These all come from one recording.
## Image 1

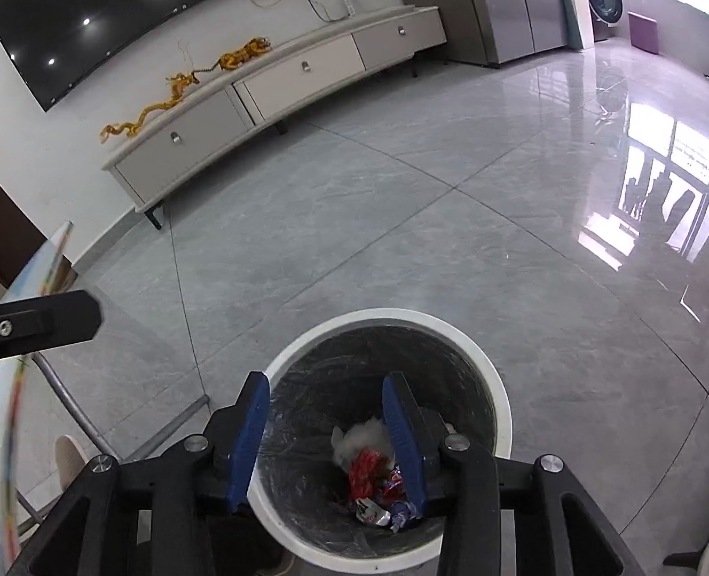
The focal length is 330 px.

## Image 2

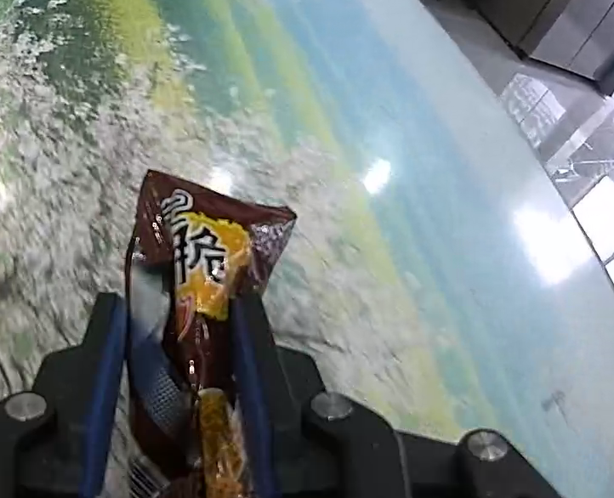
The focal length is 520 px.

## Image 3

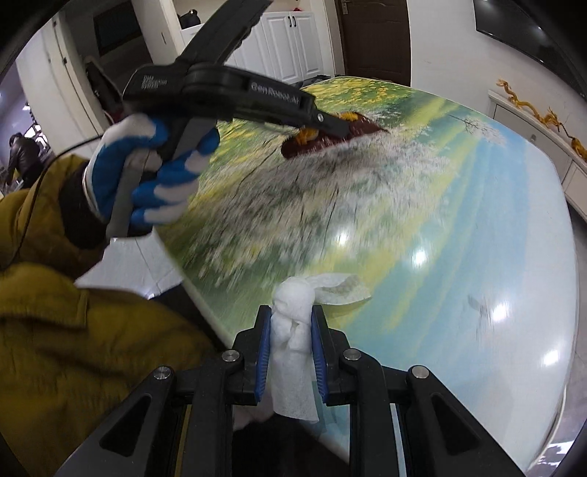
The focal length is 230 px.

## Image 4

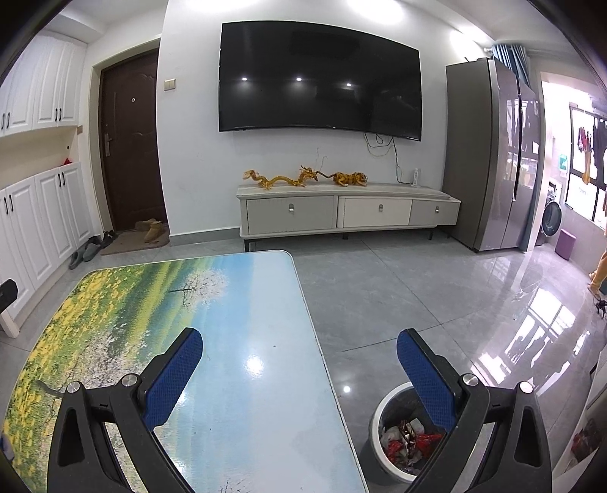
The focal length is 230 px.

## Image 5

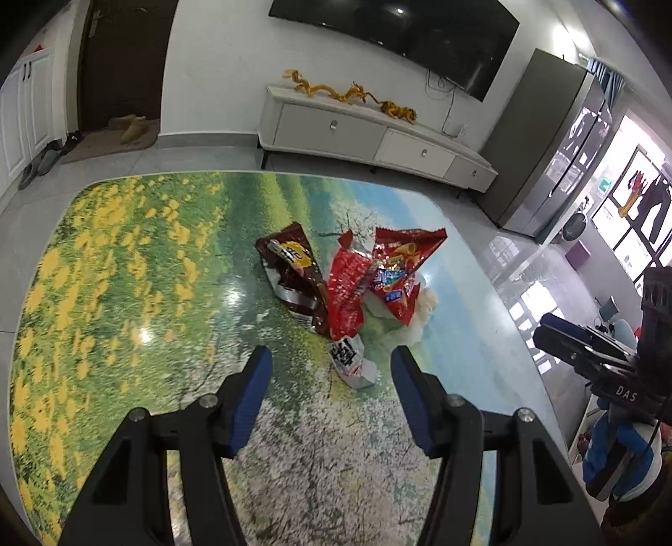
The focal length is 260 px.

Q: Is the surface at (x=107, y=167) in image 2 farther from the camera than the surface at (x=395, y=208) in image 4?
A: no
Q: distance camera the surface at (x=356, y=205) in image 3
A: 16.0 centimeters
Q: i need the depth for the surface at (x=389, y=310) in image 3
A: 11.3 centimeters
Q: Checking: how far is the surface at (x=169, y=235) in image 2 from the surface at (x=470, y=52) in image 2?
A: 191.0 centimeters
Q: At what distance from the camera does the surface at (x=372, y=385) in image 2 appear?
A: 18.7 centimeters
